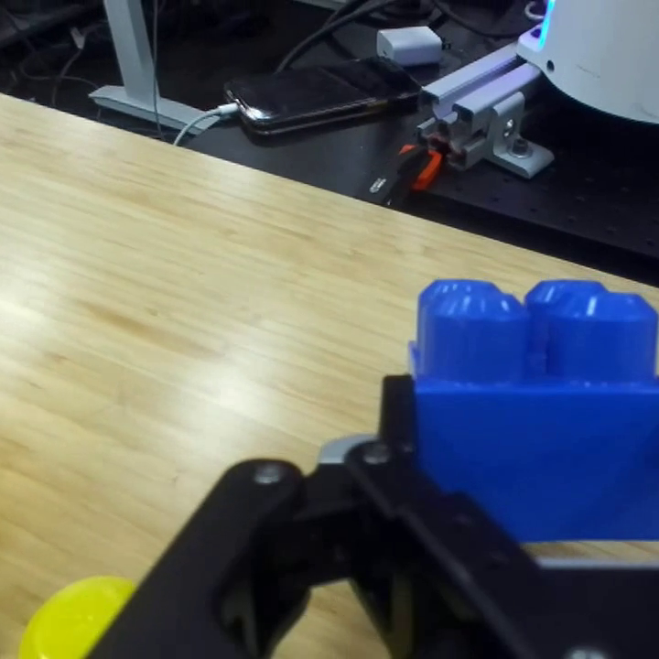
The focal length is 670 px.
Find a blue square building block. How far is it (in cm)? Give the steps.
Pixel: (549, 459)
Edges: (546, 281), (546, 541)
Apparent size = 541 - 281 = 260 px
Actual size ≈ 6.3 cm
Depth = focal length · actual size / apparent size = 670 · 6.3 / 260 = 16.2 cm
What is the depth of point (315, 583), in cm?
11.8
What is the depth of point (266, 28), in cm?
224.8
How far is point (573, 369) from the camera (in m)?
0.155
